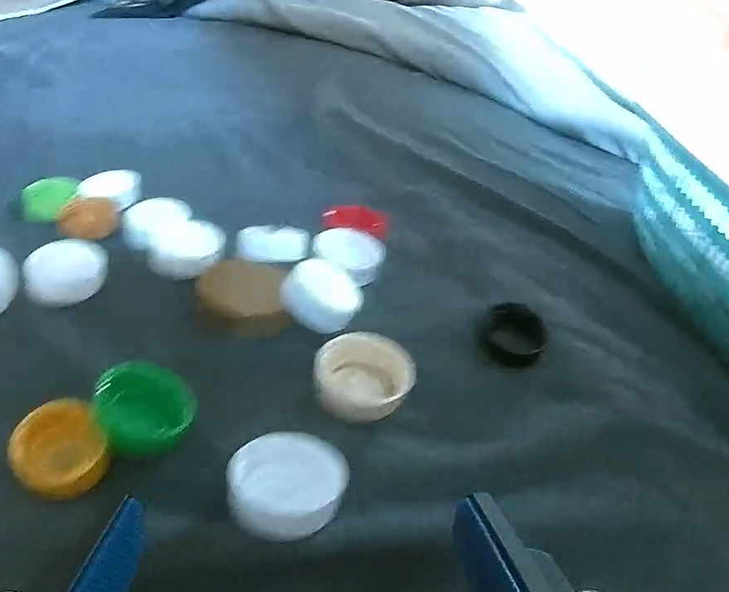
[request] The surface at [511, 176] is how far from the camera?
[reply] Close to 0.370 m.
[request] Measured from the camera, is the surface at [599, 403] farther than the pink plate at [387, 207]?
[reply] I don't see the pink plate anywhere in the frame.
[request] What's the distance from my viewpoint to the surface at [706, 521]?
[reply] Estimated at 0.171 m.
